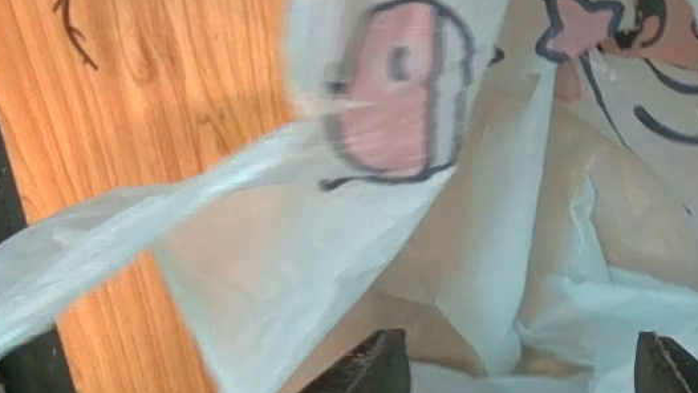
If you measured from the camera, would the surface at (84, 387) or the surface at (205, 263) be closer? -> surface at (205, 263)
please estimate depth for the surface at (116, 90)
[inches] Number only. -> 13.4
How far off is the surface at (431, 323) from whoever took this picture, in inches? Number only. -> 13.0
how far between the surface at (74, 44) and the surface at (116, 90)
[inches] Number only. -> 0.8
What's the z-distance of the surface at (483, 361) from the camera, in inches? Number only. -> 12.7
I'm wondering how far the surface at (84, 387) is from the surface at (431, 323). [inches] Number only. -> 5.6
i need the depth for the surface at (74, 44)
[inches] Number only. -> 13.3
